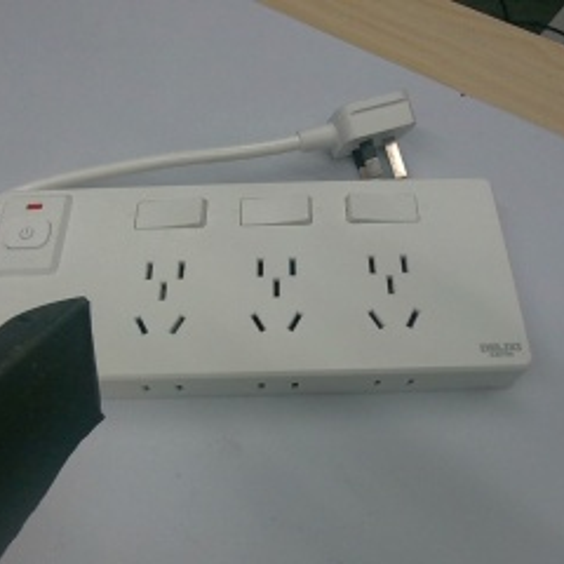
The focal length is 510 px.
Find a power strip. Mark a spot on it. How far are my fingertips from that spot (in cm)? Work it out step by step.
Where the fingertips would meet: at (335, 311), depth ≈ 11.2 cm
Power strip: at (316, 287), depth ≈ 19.8 cm
Forward = object depth − fingertip depth = 19.8 − 11.2 = 8.6 cm
Right of the fingertips ≈ -0.1 cm
Down from the fingertips ≈ -0.4 cm
Total distance = √(forward² + right² + down²) = √(8.6² + (-0.1)² + (-0.4)²) = 8.6 cm
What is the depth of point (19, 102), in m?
0.284
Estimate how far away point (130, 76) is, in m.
0.291
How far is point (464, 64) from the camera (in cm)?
31.9
